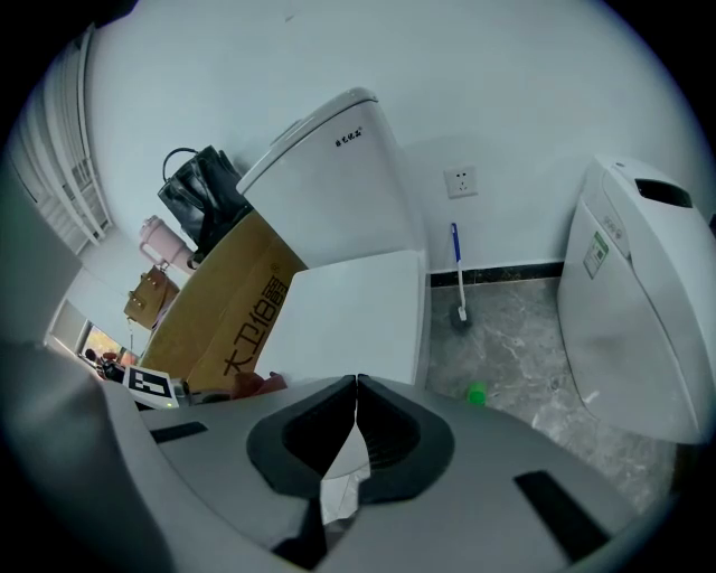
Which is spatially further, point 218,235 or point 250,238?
point 250,238

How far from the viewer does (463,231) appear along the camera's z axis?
488mm

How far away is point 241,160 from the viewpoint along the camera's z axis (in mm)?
445

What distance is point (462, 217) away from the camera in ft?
1.493

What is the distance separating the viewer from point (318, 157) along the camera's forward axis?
0.791ft

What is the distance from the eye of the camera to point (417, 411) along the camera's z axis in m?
0.066

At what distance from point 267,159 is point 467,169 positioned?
18.62 inches

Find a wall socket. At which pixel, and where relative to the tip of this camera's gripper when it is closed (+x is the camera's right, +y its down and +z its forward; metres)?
(461, 180), offset (0.287, -0.355, 0.265)

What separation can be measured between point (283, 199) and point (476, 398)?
0.604 metres

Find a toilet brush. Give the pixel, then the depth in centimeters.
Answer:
[462,312], 55.9 centimeters

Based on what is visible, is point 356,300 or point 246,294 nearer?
point 356,300

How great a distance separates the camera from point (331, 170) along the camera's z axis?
0.258 meters

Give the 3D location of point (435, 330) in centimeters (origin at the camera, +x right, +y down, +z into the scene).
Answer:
(30.2, 15.5, 62.2)

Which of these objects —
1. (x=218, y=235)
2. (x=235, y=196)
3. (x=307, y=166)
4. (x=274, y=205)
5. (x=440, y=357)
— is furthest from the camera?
(x=440, y=357)

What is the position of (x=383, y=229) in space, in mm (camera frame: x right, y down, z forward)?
(50, -127, 336)

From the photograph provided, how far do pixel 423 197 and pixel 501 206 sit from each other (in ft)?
0.796

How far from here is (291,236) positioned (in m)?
0.420

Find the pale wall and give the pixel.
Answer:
[503,102]

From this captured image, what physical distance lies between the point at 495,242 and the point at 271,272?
0.767m

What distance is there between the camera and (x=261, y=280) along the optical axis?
489mm
